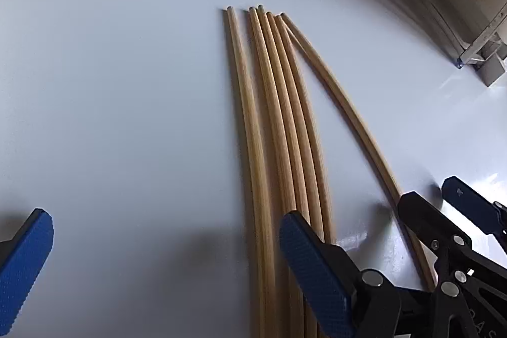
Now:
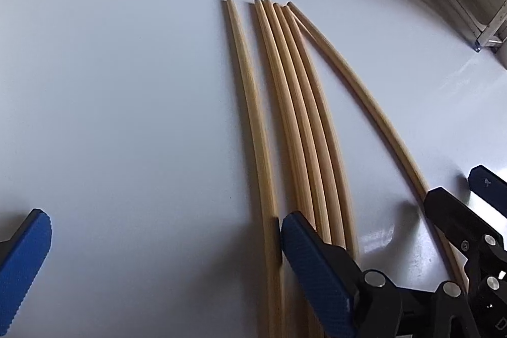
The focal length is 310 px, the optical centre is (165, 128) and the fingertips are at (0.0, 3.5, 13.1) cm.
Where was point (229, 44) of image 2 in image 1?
[228, 52]
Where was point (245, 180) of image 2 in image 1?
[239, 182]
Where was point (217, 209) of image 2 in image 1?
[212, 209]
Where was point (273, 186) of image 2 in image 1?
[264, 188]
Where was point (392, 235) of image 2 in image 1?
[366, 234]
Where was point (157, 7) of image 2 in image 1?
[160, 11]
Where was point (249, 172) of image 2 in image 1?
[244, 174]
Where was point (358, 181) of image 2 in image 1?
[338, 184]
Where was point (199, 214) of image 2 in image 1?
[196, 213]
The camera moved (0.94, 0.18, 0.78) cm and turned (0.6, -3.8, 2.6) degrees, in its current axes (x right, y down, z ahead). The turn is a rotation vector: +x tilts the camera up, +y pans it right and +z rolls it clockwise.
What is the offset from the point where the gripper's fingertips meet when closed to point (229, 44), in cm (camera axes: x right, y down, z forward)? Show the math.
Same point in image 1: (228, 52)
Lens distortion: too large to triangulate
Depth by eye: about 16.7 cm
Right of the camera: about 3.6 cm
Down from the camera: about -4.7 cm
From the fingertips = (right, down, depth) - fingertips = (3.6, -4.7, 16.7) - (0.0, 3.5, 13.1) = (3.6, -8.2, 3.6) cm
If I closed now, would that point be between the fingertips? no
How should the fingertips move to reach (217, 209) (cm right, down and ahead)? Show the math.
Same point in image 1: (212, 209)
Lens distortion: small
Without the rotation = (212, 209) rotated by (-0.6, 3.8, -2.6) degrees = (237, 211)
Shift in x = 237 - 217 = 20 px
Pixels from centre = 237 - 165 = 72 px
Depth = (focal length * move right - pixels from centre * move ahead) / shift = (310 * 0.94 - 72 * 0.78) / 20 = (291.4 - 56.16) / 20 = 235.24 / 20 = 11.8 cm
Right of the camera = (x - centre x) * depth / focal length = (217 - 165) * 11.8 / 310 = 2.0 cm
Down from the camera = (y - centre y) * depth / focal length = (209 - 128) * 11.8 / 310 = 3.1 cm
From the fingertips = (right, down, depth) - fingertips = (2.0, 3.1, 11.8) - (0.0, 3.5, 13.1) = (2.0, -0.4, -1.3) cm
If I closed now, would that point be between the fingertips? maybe
